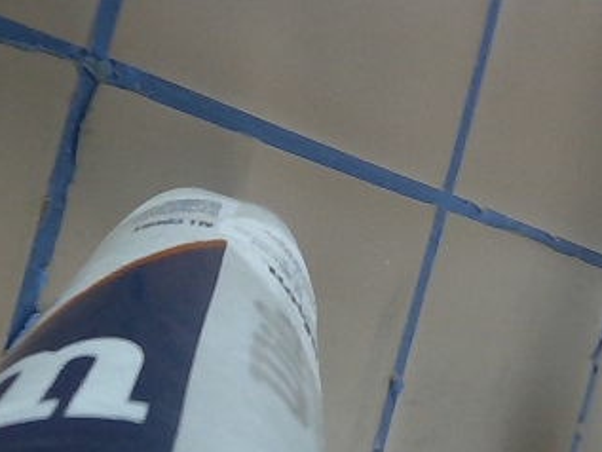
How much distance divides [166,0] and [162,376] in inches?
9.90

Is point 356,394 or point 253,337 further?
point 356,394

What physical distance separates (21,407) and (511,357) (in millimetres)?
504

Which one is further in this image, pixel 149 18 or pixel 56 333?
pixel 149 18

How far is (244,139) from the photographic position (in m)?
0.400

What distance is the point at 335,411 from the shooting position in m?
0.479

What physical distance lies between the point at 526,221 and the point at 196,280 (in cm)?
43.4

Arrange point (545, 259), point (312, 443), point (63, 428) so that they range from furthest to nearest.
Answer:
point (545, 259)
point (312, 443)
point (63, 428)

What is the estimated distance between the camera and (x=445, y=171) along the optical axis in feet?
1.668

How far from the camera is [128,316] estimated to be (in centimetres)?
15.7

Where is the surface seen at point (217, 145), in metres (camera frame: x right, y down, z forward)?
(-0.037, -0.036, 0.390)

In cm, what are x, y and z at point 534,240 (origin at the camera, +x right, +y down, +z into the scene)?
(15.3, 0.9, 58.7)

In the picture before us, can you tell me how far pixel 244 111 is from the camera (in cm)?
39.7

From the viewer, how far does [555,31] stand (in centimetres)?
56.1

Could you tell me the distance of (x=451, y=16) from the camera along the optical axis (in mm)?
487

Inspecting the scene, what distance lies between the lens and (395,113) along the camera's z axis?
470 millimetres

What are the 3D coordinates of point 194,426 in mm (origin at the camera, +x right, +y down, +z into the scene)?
(-16, 30, 129)

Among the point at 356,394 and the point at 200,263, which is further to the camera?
the point at 356,394

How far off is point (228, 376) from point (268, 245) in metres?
0.101

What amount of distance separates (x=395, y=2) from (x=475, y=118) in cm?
9.8

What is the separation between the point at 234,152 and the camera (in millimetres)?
397

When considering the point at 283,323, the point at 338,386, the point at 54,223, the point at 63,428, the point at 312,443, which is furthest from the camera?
the point at 338,386

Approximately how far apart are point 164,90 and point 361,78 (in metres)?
0.121
